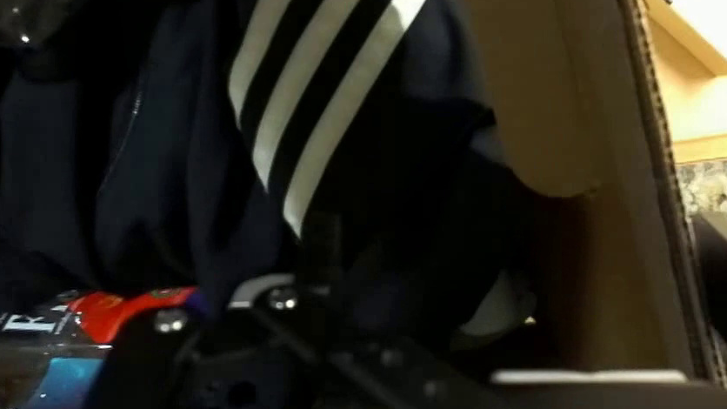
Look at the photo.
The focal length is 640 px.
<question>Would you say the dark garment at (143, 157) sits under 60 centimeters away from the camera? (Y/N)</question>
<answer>Y.</answer>
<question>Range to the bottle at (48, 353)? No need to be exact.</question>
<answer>34 centimeters.</answer>
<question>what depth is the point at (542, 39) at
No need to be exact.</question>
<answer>18 centimeters.</answer>
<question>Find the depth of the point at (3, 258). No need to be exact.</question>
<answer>33 centimeters.</answer>
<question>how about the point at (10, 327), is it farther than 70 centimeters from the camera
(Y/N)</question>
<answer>N.</answer>
